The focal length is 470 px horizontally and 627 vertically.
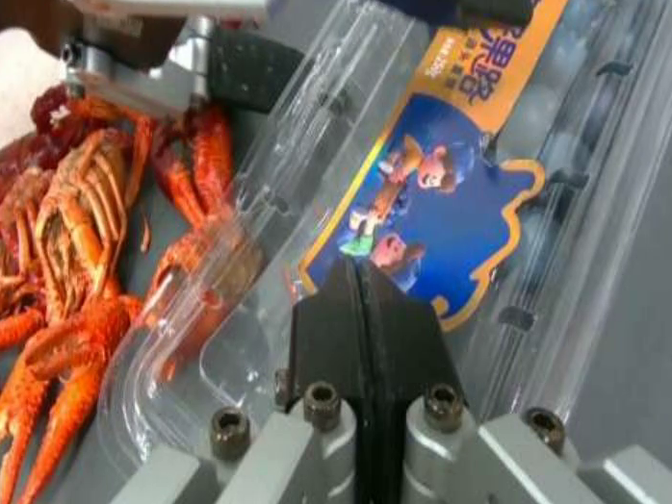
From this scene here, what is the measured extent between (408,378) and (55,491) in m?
0.13

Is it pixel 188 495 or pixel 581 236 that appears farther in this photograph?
pixel 581 236

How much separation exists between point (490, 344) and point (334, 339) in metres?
0.05

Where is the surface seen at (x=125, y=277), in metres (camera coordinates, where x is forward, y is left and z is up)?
(0.194, 0.090, -0.008)

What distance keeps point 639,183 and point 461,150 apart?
0.05 meters

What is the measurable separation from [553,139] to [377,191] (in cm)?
5.5

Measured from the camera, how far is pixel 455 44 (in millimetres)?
162

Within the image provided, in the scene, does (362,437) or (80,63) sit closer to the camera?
(362,437)

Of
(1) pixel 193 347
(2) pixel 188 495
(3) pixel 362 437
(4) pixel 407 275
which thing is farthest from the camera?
(1) pixel 193 347

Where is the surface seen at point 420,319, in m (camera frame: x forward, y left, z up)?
(0.110, -0.020, -0.012)

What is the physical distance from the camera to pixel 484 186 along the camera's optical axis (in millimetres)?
140

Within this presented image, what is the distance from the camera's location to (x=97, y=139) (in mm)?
188

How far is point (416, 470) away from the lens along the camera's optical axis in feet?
0.28

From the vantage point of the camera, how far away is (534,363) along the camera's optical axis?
130 millimetres

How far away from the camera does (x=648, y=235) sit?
137 mm

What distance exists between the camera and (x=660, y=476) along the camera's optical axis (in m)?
0.07

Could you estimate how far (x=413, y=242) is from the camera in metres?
0.14

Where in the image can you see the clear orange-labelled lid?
(429, 181)
